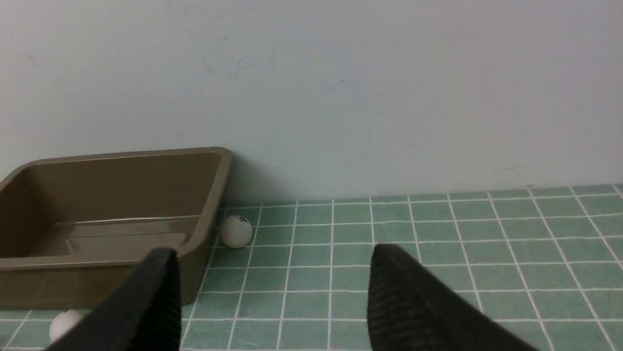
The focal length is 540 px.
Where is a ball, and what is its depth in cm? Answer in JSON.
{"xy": [236, 230], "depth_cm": 64.7}
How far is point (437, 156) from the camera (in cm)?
67.5
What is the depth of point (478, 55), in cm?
60.9
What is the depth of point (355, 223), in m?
0.670
